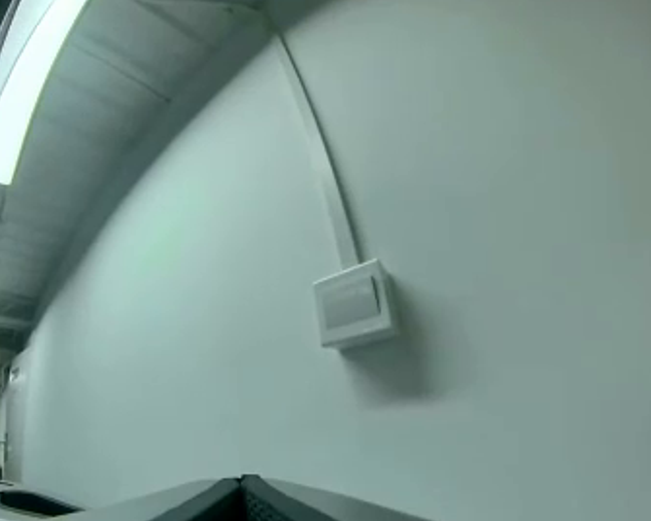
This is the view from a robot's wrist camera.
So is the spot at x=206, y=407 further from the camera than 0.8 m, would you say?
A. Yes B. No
B
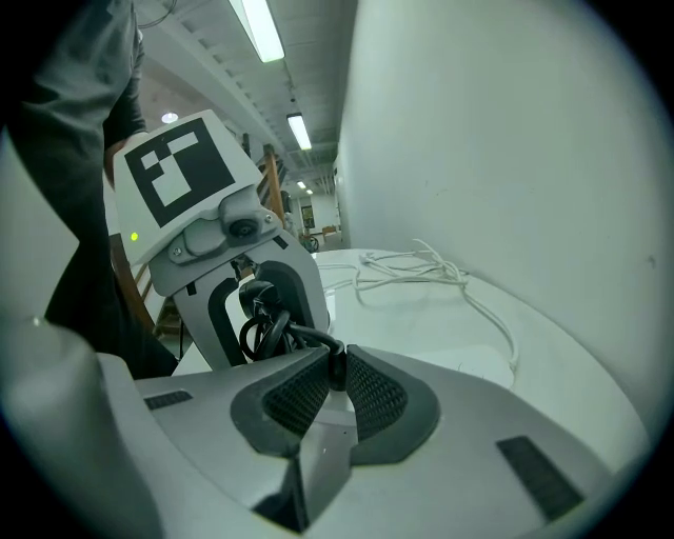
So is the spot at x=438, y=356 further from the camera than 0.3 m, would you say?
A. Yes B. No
B
